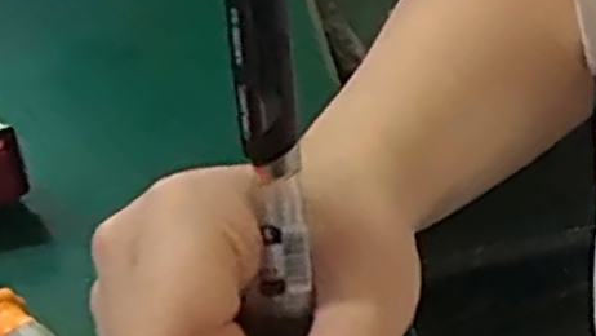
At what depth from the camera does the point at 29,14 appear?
0.444 metres

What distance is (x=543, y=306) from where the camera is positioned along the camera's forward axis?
0.722 metres

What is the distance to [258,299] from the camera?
221mm

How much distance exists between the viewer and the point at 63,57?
42.0cm

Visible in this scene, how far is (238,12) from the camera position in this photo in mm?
221

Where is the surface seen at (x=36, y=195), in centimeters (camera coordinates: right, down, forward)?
(-8.9, 1.0, 33.3)

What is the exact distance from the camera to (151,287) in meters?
0.196

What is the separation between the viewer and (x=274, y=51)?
22.5 centimetres

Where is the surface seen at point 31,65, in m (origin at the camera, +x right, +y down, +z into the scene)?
(-0.111, -0.043, 0.409)

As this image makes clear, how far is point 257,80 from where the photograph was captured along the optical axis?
223 millimetres

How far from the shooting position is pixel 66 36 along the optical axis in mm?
434
